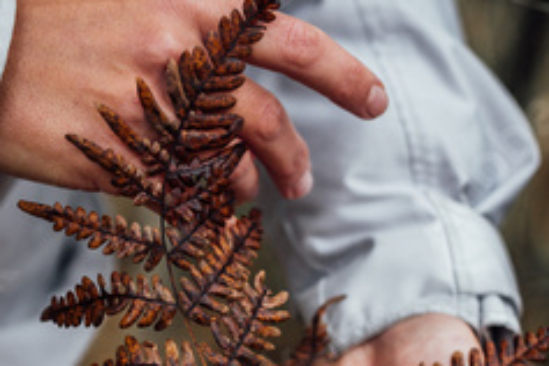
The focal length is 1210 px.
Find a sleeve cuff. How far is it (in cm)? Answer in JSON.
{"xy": [420, 279], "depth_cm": 75.1}
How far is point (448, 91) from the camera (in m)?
0.83
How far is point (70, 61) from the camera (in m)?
0.60
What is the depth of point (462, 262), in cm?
74.8
